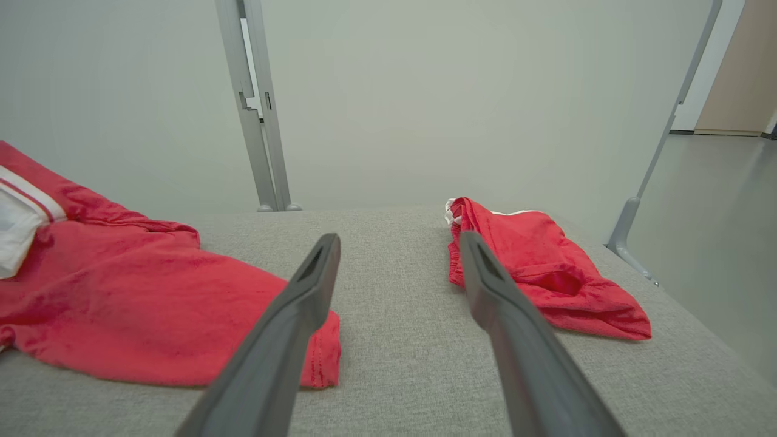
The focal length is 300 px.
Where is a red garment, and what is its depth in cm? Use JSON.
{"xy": [130, 307], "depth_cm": 22.2}
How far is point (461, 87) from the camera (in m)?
0.658
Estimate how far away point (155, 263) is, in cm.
24.9
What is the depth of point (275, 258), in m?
0.327
